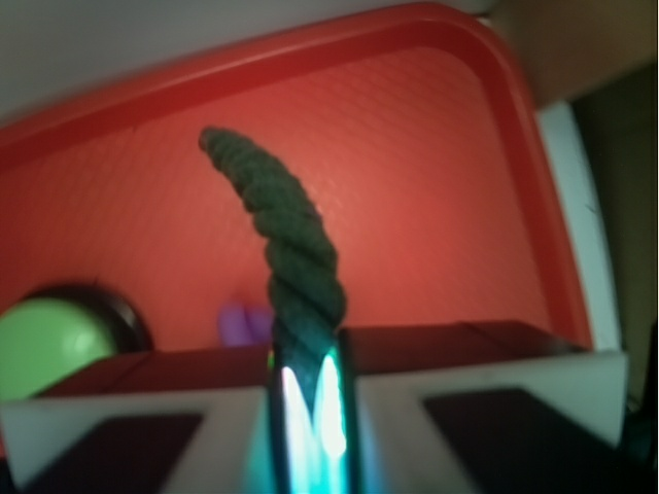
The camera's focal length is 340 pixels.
[request] distance camera the surface at column 424, row 315
[reply] approx. 20.8 cm
[request] Estimate how far from the lens the surface at column 233, row 279 is.
[reply] approx. 19.7 cm
[request] Distance of the surface at column 400, row 318 from the lens?
[reply] approx. 20.7 cm
[request] distance from the surface at column 400, row 318 to the surface at column 233, row 279?
[reply] approx. 10.3 cm
